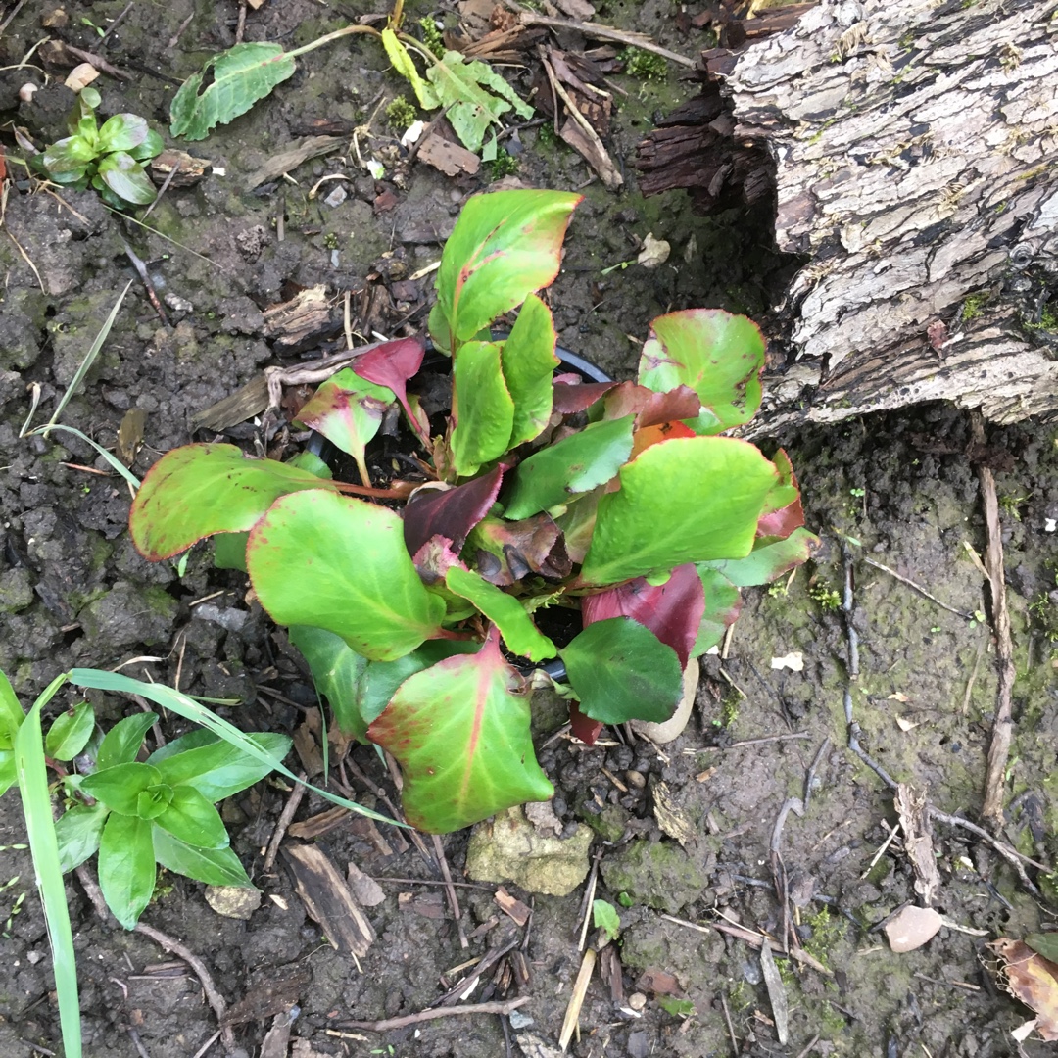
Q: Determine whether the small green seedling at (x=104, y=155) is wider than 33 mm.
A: Yep
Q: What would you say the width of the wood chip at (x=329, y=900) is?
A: 27 mm
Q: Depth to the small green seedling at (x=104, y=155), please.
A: 686 mm
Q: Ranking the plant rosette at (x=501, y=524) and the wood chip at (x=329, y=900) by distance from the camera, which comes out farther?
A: The wood chip
